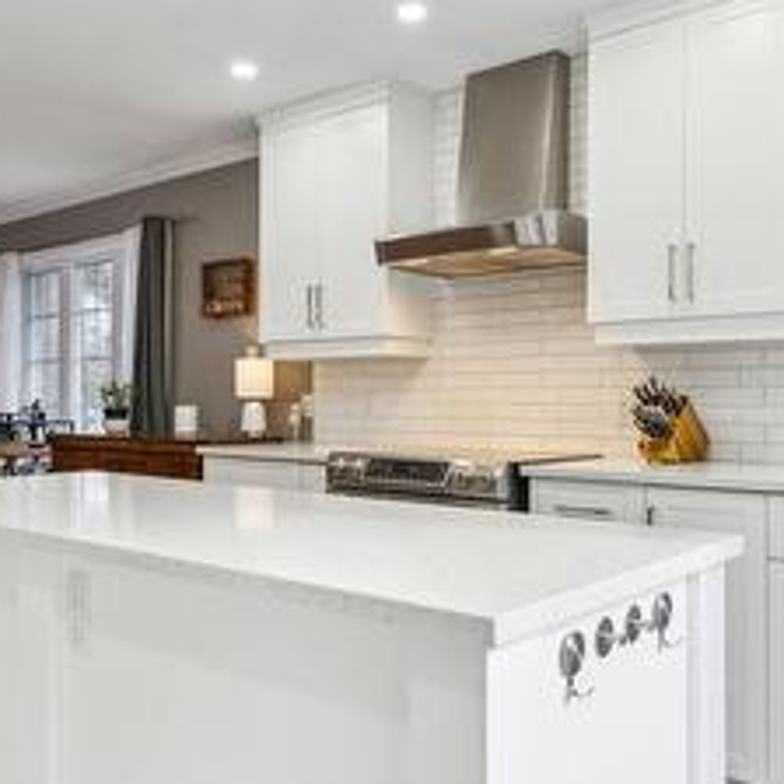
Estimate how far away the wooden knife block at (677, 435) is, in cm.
326.2
